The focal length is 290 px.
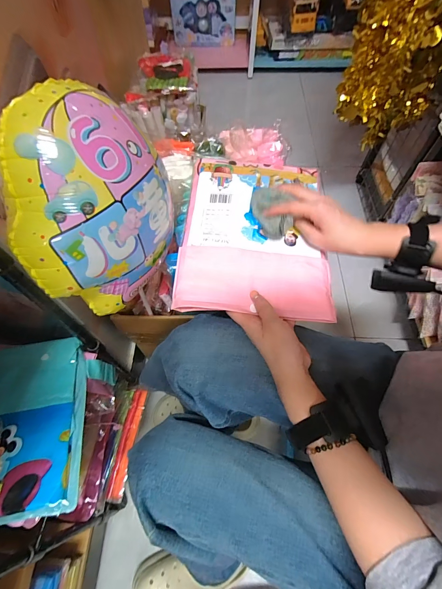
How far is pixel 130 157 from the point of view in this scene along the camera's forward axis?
0.303 m

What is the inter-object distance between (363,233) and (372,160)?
1.066 meters

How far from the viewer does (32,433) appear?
0.371 metres

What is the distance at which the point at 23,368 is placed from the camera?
1.404ft

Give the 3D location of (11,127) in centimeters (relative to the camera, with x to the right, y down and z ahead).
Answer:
(-18.1, -14.4, 24.6)

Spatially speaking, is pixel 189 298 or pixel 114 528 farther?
pixel 114 528

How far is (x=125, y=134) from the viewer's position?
0.301 metres

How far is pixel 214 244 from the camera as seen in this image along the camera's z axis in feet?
1.328

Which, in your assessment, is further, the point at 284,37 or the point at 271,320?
the point at 284,37

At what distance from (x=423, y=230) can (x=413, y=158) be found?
761mm

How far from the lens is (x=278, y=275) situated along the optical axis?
0.398m

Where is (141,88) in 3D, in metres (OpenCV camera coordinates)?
(-0.189, -0.489, 0.681)

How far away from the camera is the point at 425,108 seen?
83.0 cm

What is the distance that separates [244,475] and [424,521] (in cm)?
16.7

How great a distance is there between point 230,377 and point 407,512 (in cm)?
19.8

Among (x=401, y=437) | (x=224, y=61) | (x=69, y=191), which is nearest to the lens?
(x=69, y=191)

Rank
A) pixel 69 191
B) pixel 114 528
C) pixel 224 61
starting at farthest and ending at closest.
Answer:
pixel 224 61 > pixel 114 528 > pixel 69 191

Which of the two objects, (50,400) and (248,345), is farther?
(50,400)

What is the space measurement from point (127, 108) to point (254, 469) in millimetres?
718

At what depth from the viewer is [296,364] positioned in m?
0.320

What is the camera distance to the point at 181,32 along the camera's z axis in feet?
6.542

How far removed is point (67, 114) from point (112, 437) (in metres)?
0.573

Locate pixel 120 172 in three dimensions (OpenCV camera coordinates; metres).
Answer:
(-0.100, -0.122, 0.287)
